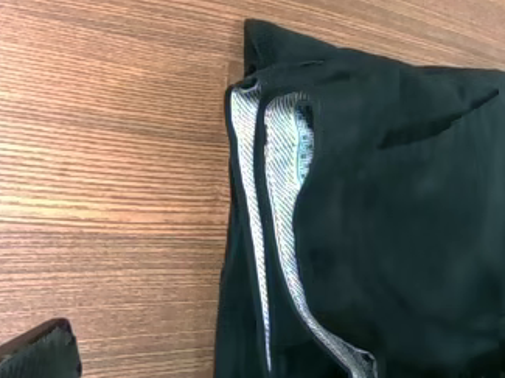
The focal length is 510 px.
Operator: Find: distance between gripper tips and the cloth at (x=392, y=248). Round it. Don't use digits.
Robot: twenty-three centimetres
